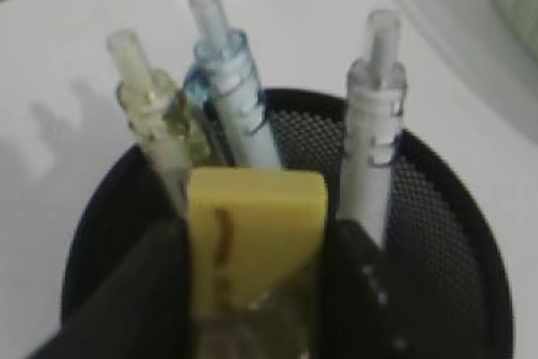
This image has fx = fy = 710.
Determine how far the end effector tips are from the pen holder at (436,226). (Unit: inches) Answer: 2 in
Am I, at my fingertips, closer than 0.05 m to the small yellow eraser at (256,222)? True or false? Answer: True
